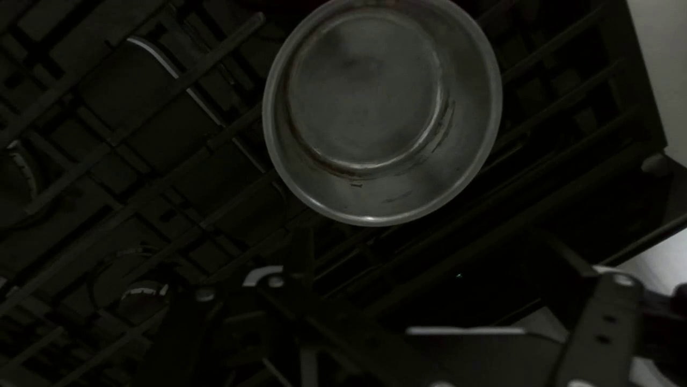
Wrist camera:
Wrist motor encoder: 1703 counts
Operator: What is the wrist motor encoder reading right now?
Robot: 1703 counts
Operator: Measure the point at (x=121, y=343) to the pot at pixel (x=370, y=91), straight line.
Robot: ~395 mm.
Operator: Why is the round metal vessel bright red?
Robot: It isn't red; it's silvery grey.
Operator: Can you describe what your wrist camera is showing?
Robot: In a dimly lit view, a round metal vessel sits on a dark grid of bars, with dark gripper parts along the bottom edge.
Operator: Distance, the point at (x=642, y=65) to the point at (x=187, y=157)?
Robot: ~402 mm.
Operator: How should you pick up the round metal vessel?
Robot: Grip it gently but firmly by its rim.
